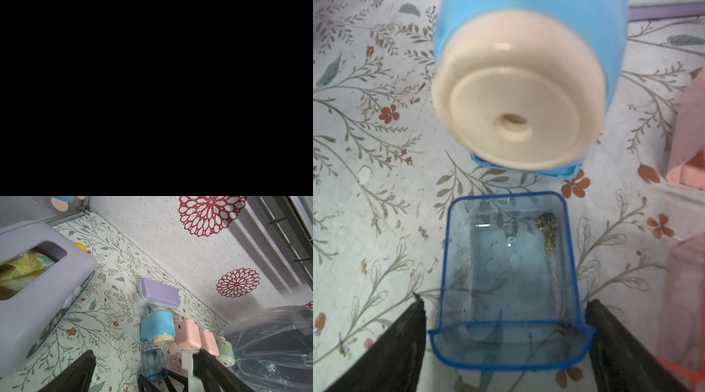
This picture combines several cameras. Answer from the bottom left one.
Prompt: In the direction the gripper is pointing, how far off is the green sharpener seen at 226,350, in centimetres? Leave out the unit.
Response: 16.4

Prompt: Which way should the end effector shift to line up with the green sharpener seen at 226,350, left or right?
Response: right

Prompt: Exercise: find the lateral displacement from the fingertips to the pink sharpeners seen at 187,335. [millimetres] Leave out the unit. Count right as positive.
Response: 99

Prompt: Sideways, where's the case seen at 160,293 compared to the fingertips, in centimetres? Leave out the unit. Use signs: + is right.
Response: 3.4

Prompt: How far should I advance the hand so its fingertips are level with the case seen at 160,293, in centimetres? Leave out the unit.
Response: 23.8

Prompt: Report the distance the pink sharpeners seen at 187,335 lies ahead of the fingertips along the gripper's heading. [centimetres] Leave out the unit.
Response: 14.3

